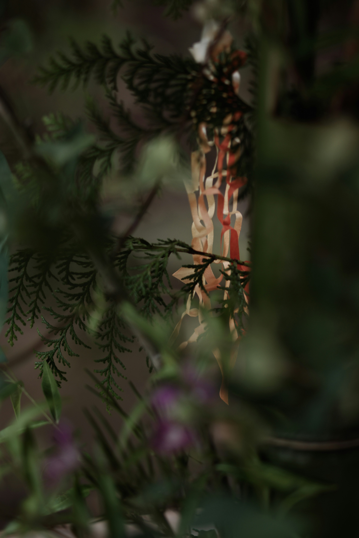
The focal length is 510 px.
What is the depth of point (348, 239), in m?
0.28
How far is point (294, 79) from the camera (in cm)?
29.1
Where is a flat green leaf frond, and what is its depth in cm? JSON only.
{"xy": [112, 350], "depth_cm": 46.5}
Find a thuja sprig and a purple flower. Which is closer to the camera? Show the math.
Thuja sprig: pixel (79, 297), depth: about 47.7 cm
Purple flower: pixel (62, 455), depth: about 32.5 cm
Comparison: 32.5 < 47.7
Closer: purple flower
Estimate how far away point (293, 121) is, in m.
0.29
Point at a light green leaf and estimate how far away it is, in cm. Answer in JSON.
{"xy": [51, 392], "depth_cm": 38.5}
